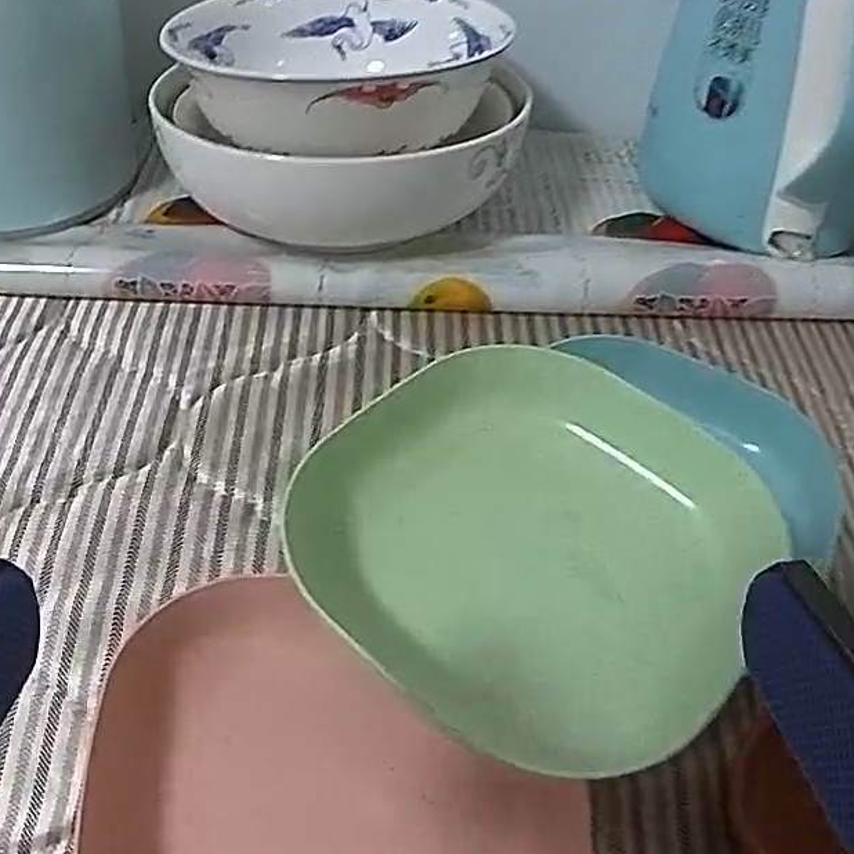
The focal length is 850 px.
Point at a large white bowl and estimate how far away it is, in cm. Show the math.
Pixel: (317, 203)
Edge pixels: (166, 159), (514, 160)
Size in the image = sqrt((514 - 166)**2 + (160 - 159)**2) = 348 px
Real size ~ 16.1 cm
Depth = focal length * real size / size in the image = 850 * 16.1 / 348 = 39.3 cm
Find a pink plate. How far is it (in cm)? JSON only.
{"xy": [285, 851], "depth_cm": 21.4}
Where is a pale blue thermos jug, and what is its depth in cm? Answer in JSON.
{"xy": [8, 10], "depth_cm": 36.3}
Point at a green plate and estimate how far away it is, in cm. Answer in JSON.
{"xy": [516, 534], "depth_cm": 27.0}
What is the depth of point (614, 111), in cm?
54.7
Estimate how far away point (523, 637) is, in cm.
24.2
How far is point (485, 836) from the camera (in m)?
0.216
